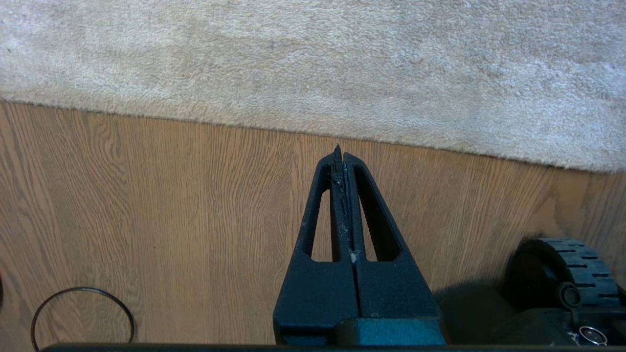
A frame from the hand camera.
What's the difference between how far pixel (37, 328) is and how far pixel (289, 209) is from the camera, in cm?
13.2

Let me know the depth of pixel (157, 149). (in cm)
47.9

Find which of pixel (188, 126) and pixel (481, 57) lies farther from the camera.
pixel (188, 126)

